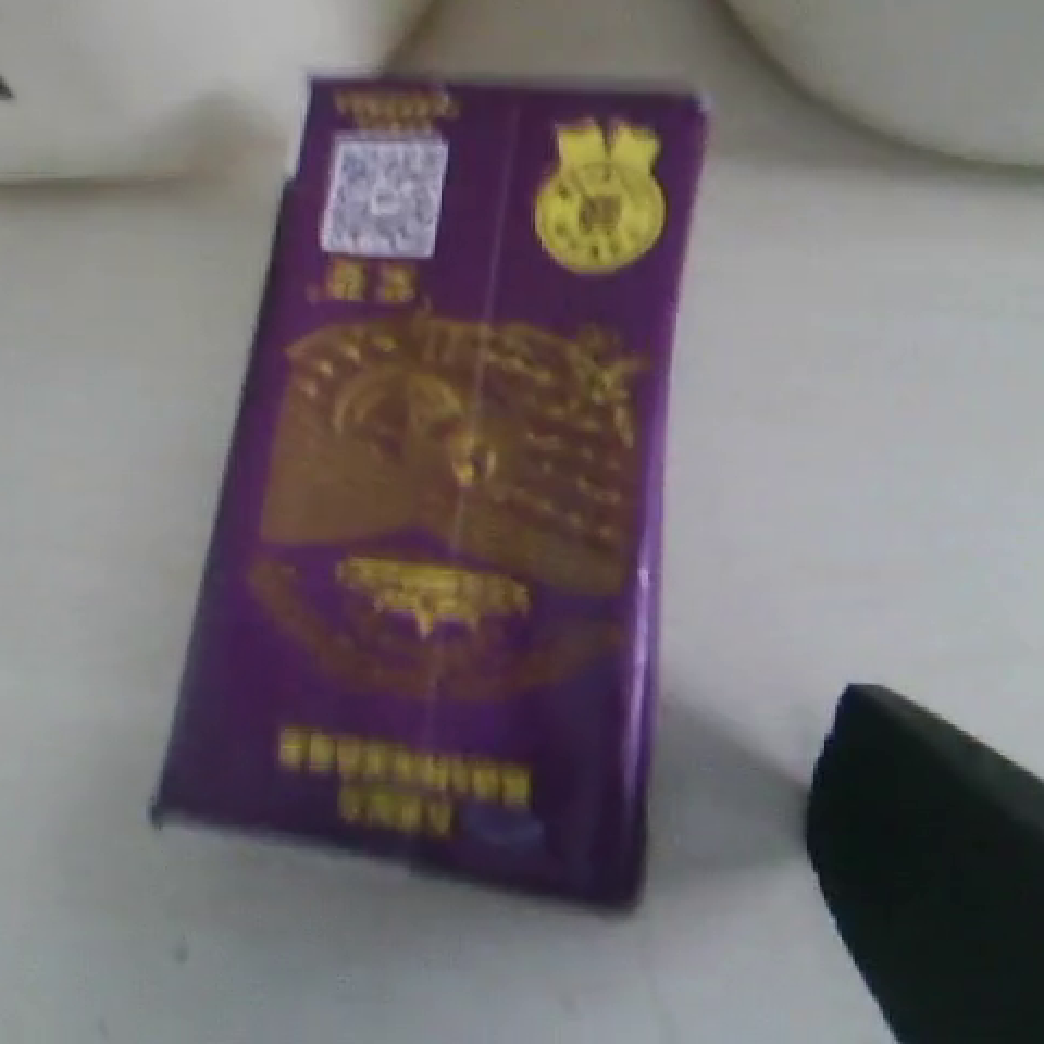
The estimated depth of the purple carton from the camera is 11.1 centimeters.
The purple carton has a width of 4.6 centimeters.
